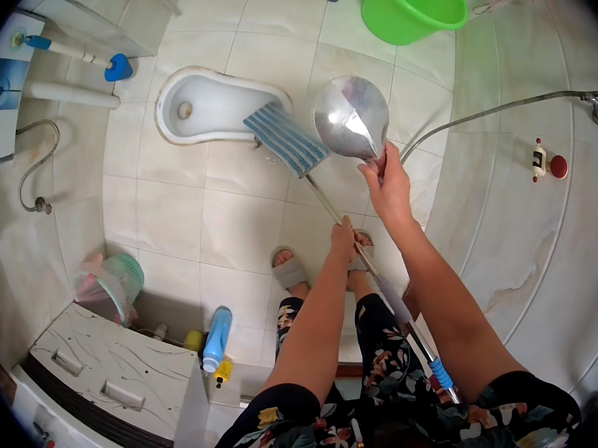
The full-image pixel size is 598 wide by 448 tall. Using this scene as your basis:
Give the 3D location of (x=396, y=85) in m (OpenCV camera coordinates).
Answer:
(0.377, -0.532, 0.716)

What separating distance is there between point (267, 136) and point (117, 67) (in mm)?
641

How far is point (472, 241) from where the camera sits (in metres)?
0.632

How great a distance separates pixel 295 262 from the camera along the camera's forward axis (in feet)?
2.903

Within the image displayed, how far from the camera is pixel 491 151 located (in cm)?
55.5

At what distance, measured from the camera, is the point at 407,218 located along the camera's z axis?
0.341 meters

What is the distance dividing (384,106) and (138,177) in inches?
34.66

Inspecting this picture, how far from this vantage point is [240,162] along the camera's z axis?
778 millimetres

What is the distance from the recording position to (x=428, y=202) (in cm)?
89.6

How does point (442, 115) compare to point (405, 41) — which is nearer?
point (405, 41)

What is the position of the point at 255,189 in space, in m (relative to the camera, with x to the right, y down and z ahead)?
(-0.155, -0.122, 0.817)

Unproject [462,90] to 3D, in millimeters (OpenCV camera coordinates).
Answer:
(704, -563, 677)

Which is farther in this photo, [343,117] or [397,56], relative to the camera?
[397,56]

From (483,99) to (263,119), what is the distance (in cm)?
85.1

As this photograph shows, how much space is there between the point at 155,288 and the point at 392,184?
1.043 metres

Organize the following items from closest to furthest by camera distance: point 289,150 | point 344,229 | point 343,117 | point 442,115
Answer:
point 343,117 < point 344,229 < point 289,150 < point 442,115

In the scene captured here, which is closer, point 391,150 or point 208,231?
point 391,150

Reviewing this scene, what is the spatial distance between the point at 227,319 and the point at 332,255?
66.7 cm

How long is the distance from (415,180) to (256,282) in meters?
0.794

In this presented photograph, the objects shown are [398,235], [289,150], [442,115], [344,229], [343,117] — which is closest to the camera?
[343,117]

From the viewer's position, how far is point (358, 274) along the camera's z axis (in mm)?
833

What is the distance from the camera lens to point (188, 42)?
0.600 metres

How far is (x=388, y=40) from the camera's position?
0.643 m
